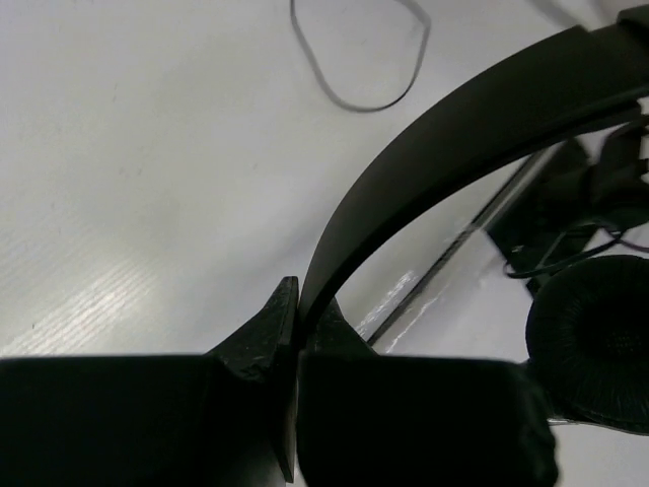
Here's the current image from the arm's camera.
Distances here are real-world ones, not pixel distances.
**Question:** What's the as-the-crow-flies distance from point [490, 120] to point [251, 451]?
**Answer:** 6.6 cm

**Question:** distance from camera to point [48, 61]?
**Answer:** 29.6 cm

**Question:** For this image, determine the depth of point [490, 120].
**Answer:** 6.7 cm

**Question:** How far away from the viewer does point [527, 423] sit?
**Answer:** 3.1 cm

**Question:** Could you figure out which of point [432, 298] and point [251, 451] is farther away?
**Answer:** Point [432, 298]

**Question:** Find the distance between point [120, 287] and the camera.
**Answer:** 30.1 cm

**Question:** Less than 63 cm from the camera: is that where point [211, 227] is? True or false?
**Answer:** True

